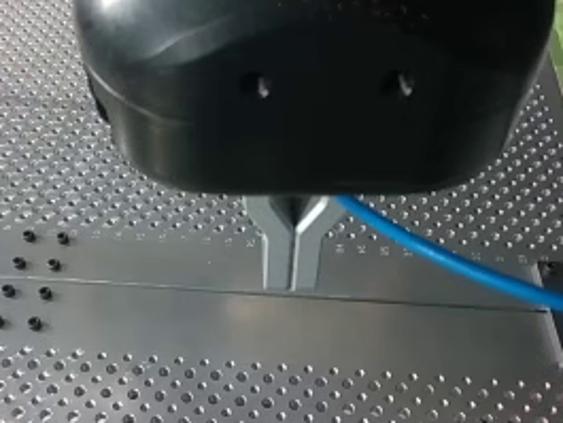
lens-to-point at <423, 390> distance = 492 mm
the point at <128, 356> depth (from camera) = 491 mm
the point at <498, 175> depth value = 656 mm
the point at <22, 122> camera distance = 669 mm
